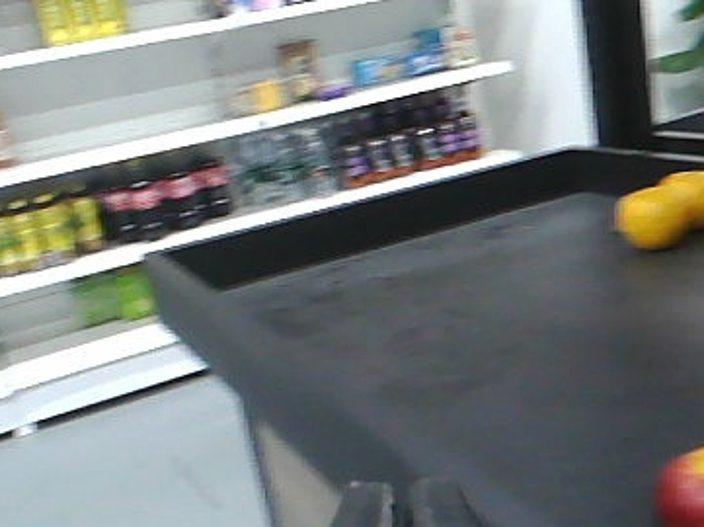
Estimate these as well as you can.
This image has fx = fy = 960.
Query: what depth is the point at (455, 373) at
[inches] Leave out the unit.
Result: 36.8
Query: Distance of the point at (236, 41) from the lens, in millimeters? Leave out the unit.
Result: 3310
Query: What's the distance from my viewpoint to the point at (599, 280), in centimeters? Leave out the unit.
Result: 112.7
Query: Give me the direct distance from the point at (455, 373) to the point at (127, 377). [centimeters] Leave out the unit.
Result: 217.9
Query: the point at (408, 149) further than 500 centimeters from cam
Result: No
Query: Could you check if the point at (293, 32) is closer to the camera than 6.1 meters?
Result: Yes
